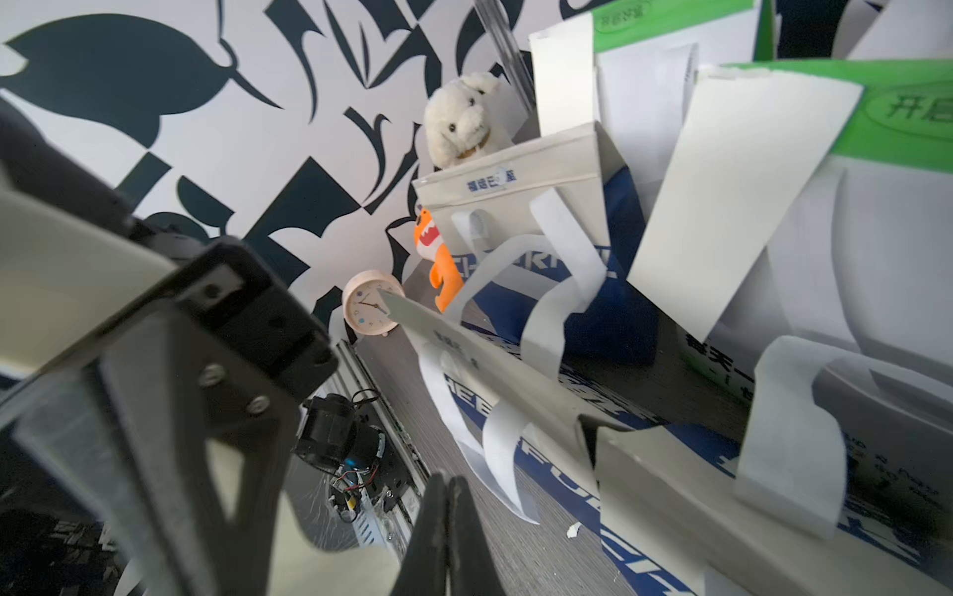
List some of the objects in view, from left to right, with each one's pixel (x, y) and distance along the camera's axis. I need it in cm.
1. orange toy: [430, 245], 64.6 cm
2. white plush dog: [459, 126], 58.3 cm
3. blue and white paper bag: [476, 206], 32.9 cm
4. green and white paper bag: [629, 66], 30.2 cm

